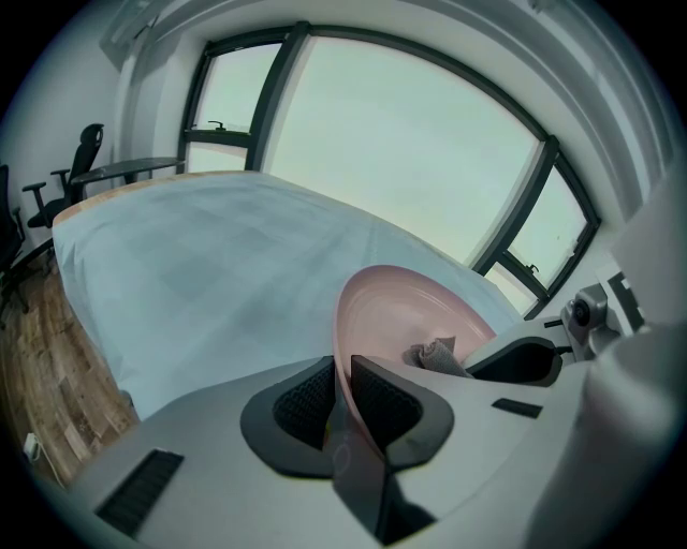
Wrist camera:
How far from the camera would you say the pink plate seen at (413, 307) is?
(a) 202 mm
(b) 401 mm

a

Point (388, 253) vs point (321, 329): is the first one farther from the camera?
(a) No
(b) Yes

b

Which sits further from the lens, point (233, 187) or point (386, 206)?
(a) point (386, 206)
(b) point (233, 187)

a

